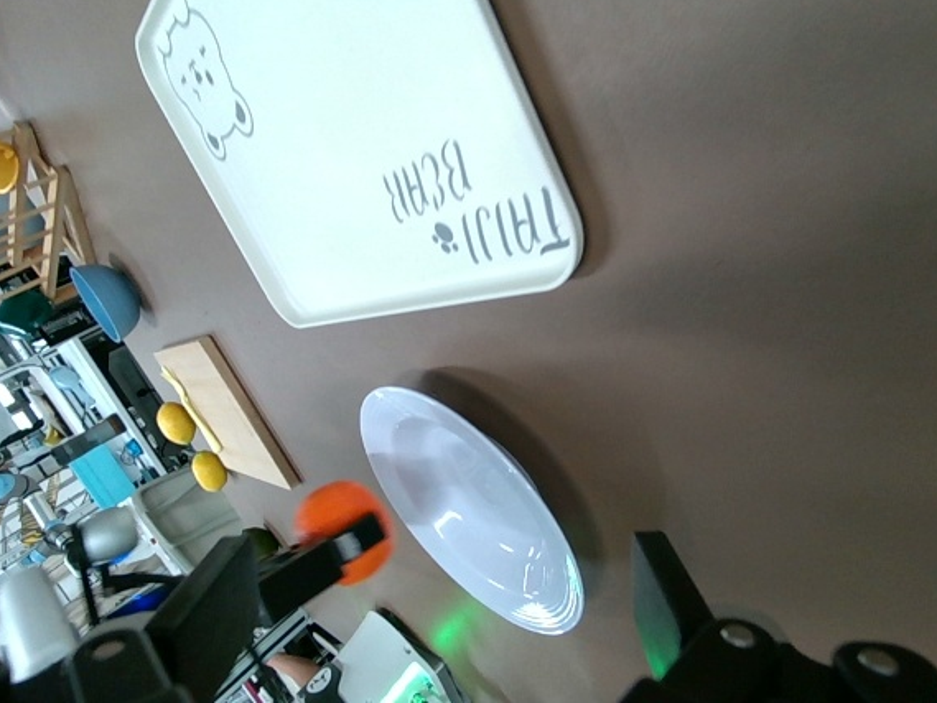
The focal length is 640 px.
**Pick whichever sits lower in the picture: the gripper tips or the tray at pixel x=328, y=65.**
the gripper tips

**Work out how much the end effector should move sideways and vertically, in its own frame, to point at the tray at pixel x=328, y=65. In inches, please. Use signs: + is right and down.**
[-3.1, -6.9]

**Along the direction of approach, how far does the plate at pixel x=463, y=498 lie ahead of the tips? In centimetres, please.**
34.0

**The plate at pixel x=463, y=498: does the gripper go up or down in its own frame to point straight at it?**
down

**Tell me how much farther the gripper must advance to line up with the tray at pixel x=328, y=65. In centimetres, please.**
22.4

